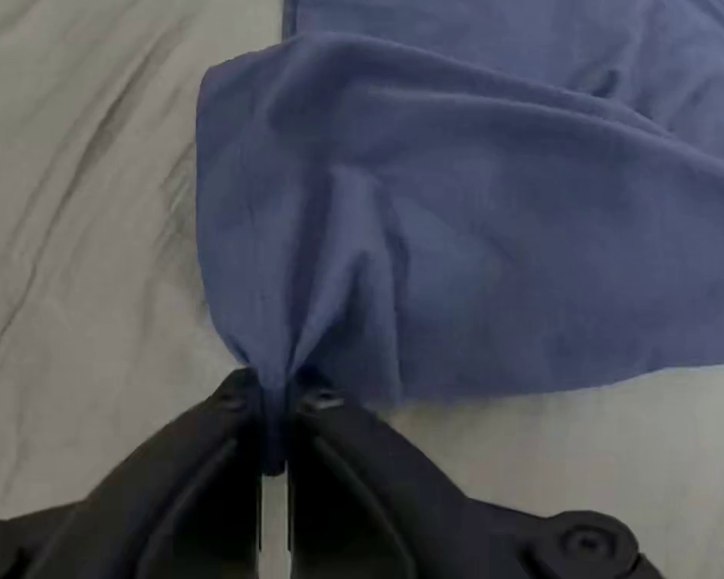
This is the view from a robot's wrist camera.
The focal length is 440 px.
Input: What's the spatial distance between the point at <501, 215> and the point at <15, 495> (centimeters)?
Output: About 19.6 cm.
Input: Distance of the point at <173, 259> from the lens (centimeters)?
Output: About 12.8 cm.
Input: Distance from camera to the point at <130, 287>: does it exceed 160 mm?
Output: No.
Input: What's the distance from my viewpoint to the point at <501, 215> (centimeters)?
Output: About 16.5 cm.
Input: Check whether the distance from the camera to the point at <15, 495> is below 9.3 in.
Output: Yes.
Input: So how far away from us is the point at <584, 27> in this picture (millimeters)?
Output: About 200 mm.
